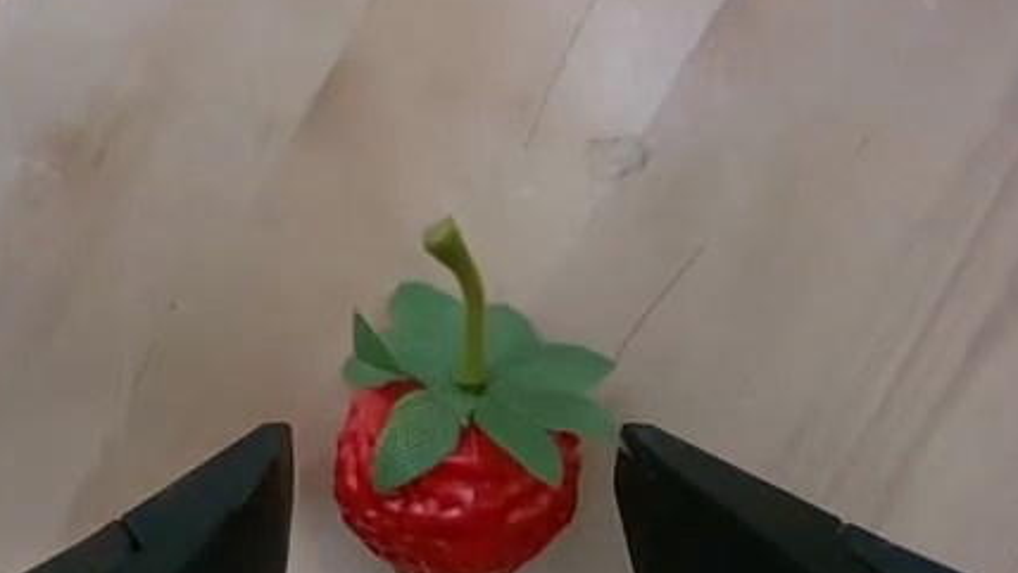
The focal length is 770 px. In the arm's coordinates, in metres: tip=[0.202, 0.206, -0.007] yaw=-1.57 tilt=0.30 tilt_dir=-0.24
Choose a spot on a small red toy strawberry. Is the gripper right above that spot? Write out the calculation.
Small red toy strawberry: pixel (472, 417)
Where the gripper would land: (471, 464)
Error right in the image ≈ -0.002 m
Error up in the image ≈ 0.009 m
Image right, in the arm's axes = (cos(yaw), sin(yaw)) = (cos(-1.57), sin(-1.57)) = (0.001, -1.000)
Image up, in the arm's axes = (-sin(yaw), cos(yaw)) = (1.000, 0.001)
Move = error right × image right + error up × image up = -0.002 × (0.001, -1.000) + 0.009 × (1.000, 0.001) = (0.009, 0.002) m
Target = tip + move = (0.202, 0.206) + (0.009, 0.002) = (0.211, 0.208) m
Distance to move = √(0.009² + 0.002²) = 0.009 m
Lined up (within 0.02 m)? 0.009 < 0.02, so yes
